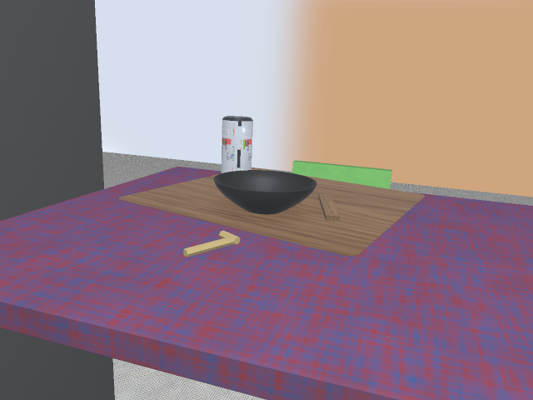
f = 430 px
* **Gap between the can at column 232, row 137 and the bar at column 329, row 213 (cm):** 12
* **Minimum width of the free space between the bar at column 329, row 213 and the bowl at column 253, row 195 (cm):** 3
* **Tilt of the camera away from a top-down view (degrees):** 75
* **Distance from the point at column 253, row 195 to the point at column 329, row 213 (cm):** 12
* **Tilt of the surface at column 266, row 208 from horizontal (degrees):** 36
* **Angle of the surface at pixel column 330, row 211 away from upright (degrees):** 89
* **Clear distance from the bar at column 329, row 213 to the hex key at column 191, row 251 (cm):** 16
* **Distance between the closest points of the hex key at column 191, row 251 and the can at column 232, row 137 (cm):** 21
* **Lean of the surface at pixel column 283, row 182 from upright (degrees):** 40
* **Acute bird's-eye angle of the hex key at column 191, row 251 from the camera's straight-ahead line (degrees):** 45
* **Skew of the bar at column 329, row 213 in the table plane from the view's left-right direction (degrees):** 88
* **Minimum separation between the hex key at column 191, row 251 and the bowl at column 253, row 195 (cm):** 8
